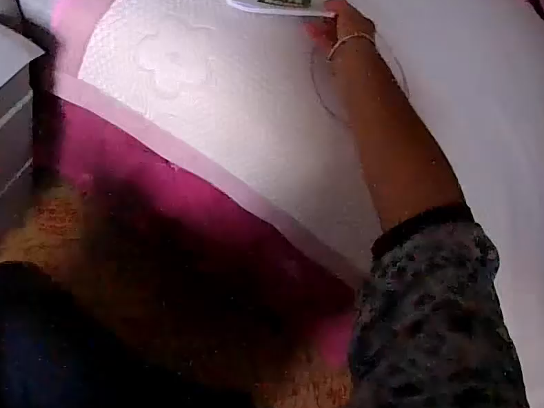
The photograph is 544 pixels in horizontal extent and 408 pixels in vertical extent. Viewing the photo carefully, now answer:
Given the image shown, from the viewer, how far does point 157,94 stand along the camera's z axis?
496 mm

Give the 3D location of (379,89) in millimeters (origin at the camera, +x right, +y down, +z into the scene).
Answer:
(125, -121, 450)

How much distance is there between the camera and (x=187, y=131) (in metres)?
0.522

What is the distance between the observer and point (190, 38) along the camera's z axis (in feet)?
1.554

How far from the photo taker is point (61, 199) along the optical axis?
31.16 inches

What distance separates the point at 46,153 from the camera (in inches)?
29.65

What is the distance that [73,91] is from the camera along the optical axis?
1.687ft

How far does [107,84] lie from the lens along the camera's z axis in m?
0.500

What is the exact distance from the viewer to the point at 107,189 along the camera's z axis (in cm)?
71.2

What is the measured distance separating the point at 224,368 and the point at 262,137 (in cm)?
40.6

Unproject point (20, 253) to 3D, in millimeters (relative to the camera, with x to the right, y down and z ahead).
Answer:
(-503, 106, 750)

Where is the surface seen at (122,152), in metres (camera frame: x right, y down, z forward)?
(-0.226, -0.080, 0.619)

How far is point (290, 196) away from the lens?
55.7 cm

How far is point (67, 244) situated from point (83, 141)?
0.246 meters
